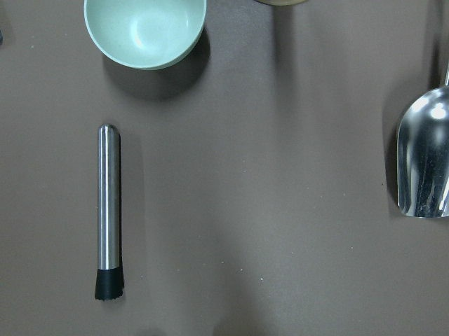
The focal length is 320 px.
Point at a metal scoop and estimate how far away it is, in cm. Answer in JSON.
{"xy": [423, 131], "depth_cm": 34.9}
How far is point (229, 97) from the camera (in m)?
0.397
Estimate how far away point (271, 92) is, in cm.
39.3
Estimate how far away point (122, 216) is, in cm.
40.4
